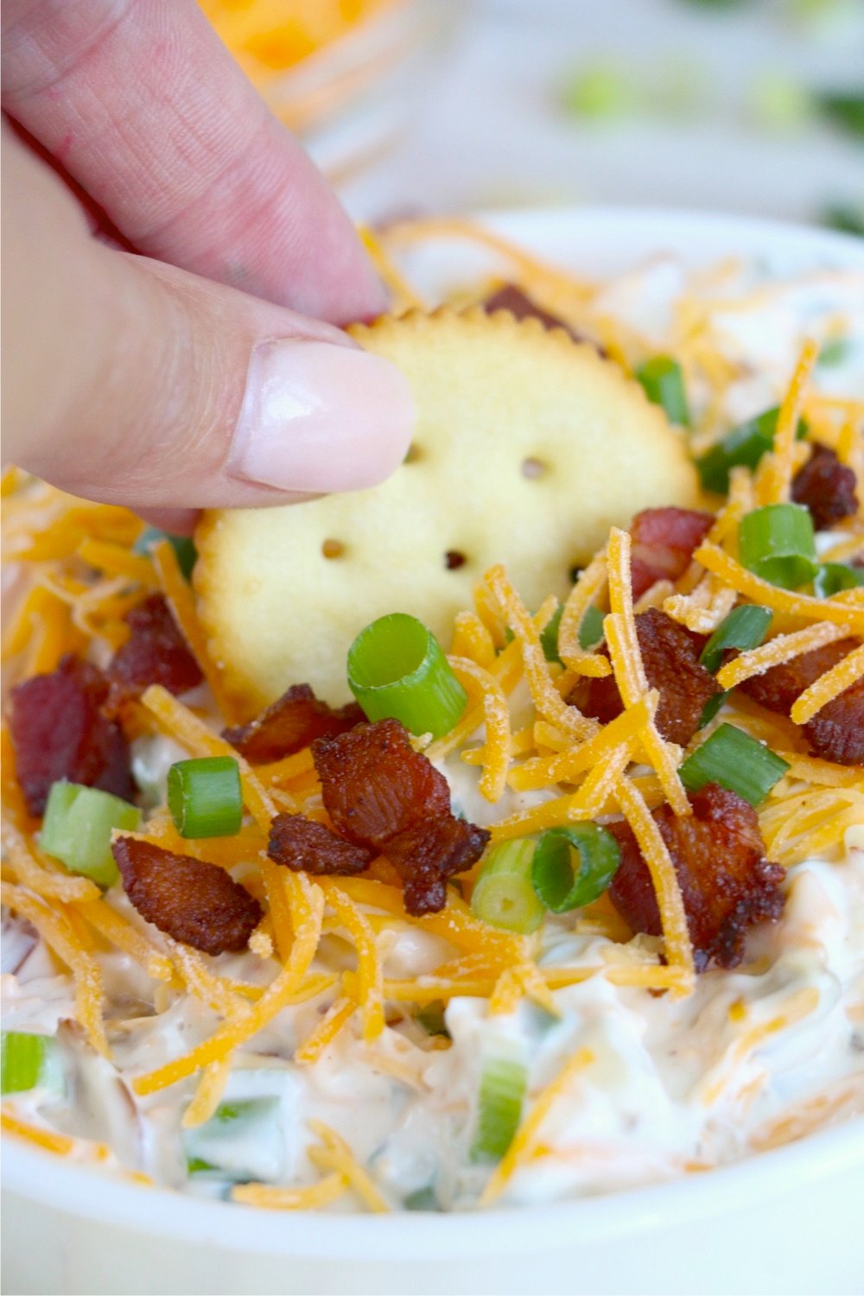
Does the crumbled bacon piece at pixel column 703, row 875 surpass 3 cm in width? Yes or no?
no
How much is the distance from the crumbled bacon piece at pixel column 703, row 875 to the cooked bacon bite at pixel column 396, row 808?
2.5 cm
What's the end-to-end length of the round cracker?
4.8 cm
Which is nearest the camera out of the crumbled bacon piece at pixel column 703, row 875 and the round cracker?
the crumbled bacon piece
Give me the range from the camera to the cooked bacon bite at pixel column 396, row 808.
16.4 cm
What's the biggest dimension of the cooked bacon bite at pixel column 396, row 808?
1.6 cm
